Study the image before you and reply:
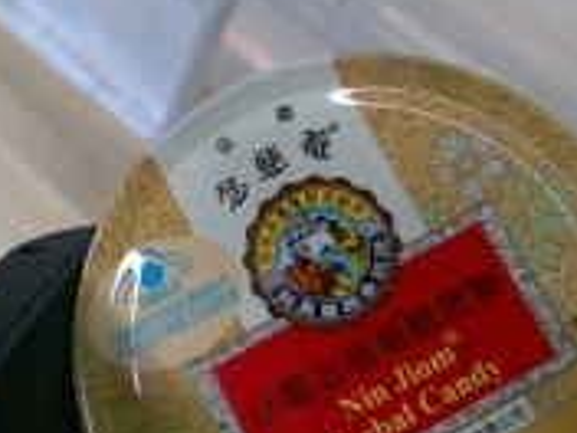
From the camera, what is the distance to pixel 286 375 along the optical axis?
0.071 metres

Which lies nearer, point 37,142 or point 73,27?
point 73,27

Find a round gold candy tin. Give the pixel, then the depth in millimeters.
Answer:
(375,329), 72 millimeters

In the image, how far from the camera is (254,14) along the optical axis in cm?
26.1

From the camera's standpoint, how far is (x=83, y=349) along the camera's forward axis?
7.2cm

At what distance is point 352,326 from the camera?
72mm

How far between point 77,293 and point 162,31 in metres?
0.112

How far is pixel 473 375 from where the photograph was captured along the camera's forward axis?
7.1cm

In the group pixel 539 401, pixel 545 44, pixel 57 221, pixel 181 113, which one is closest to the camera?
pixel 539 401

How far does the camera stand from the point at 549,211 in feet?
0.239

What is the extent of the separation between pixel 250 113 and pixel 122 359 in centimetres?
2.8

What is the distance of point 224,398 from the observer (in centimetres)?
7.1

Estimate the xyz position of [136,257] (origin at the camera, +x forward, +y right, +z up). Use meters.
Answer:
(0.073, -0.016, -0.004)

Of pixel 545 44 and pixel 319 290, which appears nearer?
pixel 319 290

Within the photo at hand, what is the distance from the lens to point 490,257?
0.238ft

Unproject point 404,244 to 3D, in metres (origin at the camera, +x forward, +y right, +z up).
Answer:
(0.073, 0.012, -0.003)

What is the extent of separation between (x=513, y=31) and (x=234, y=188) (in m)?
0.217

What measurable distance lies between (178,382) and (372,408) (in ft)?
0.064
